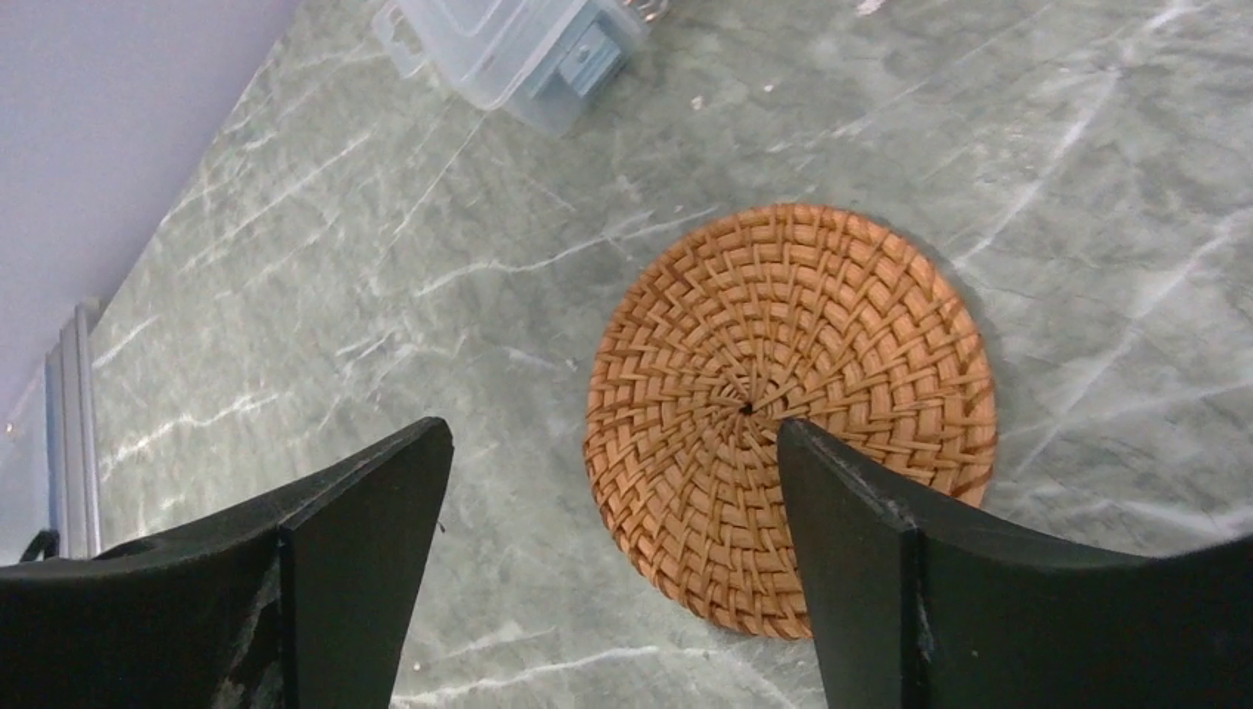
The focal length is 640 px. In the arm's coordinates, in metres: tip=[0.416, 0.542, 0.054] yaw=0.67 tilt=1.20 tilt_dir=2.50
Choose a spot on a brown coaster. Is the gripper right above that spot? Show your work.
Brown coaster: pixel (794, 316)
Spot straight below the gripper: (677, 443)
Gap right in the picture ≈ 0.035 m
Gap up in the picture ≈ 0.028 m
Picture right, in the arm's axes = (cos(yaw), sin(yaw)) = (cos(0.67), sin(0.67)) = (0.784, 0.621)
Picture up, in the arm's axes = (-sin(yaw), cos(yaw)) = (-0.621, 0.784)
Move = gap right × picture right + gap up × picture up = 0.035 × (0.784, 0.621) + 0.028 × (-0.621, 0.784) = (0.010, 0.044) m
Target = tip + move = (0.416, 0.542) + (0.010, 0.044) = (0.426, 0.586) m
Distance to move = √(0.010² + 0.044²) = 0.045 m
Lined up (within 0.02 m)? 0.045 ≥ 0.02, so no
